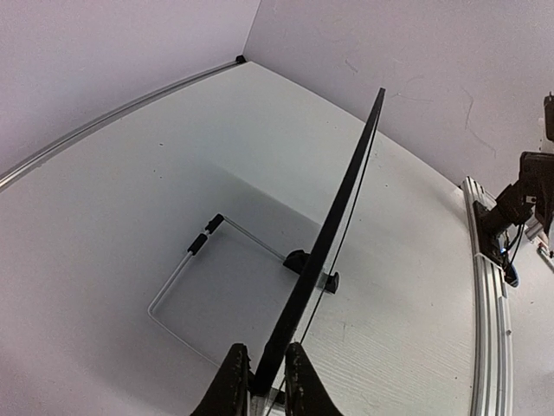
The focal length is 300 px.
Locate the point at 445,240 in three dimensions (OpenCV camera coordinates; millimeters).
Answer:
(350, 75, 514)

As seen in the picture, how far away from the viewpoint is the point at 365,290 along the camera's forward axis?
1.223 ft

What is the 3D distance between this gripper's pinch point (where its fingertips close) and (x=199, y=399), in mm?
196

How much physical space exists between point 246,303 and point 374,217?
0.280 metres

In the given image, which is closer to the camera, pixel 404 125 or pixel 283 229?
pixel 283 229

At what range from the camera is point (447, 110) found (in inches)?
25.32

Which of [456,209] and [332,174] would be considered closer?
[332,174]

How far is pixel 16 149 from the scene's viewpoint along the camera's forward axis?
316 millimetres

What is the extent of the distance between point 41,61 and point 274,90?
1.703ft

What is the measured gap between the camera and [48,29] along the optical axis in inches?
10.28

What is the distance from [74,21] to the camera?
0.958ft

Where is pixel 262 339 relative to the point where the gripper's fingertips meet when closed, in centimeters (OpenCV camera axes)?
(-0.8, 9.2, 19.5)

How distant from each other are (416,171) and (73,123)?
28.95 inches

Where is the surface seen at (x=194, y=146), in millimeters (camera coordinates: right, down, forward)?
(-120, -91, 455)

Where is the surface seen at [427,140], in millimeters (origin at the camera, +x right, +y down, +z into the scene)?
(429, -168, 713)

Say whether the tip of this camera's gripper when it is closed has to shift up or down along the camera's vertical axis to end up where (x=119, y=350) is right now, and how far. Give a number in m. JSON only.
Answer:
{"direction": "down", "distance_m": 0.088}

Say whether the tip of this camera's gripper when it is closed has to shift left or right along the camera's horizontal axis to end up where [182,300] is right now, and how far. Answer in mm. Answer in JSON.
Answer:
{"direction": "left", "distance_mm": 92}

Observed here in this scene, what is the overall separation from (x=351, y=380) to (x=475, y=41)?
747mm

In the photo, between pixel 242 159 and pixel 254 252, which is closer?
pixel 254 252

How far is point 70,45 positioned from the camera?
1.022ft

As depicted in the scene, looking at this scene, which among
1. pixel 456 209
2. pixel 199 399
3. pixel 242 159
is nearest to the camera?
pixel 199 399

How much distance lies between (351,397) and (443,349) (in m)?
0.179

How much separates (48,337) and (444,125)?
34.71 inches

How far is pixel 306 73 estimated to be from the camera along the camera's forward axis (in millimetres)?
763

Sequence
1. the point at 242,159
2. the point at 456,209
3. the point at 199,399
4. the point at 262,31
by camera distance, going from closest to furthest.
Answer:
the point at 199,399 < the point at 242,159 < the point at 456,209 < the point at 262,31

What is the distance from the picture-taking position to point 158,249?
1.045 feet

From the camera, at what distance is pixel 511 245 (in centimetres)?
52.8
